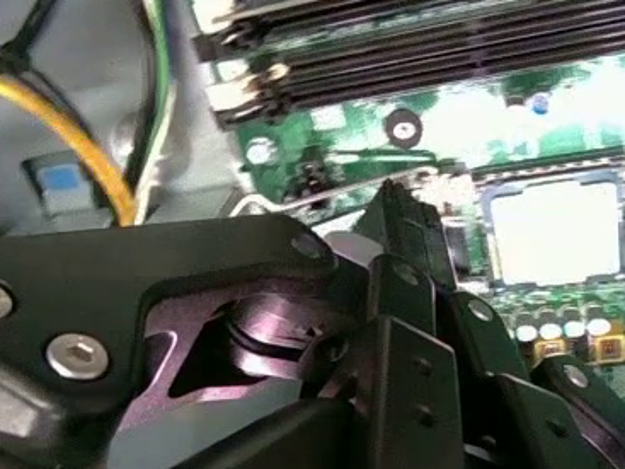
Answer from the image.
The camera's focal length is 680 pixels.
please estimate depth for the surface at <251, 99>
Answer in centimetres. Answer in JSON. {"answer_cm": 18.1}
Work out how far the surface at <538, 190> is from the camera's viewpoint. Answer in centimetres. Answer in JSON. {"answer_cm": 18.7}
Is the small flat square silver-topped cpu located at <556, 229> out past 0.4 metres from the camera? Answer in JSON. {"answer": false}
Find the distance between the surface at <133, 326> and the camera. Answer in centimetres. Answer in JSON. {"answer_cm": 8.0}
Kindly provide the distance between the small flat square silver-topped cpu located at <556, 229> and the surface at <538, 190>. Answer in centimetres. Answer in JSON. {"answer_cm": 1.4}
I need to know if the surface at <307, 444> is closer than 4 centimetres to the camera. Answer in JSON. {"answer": false}
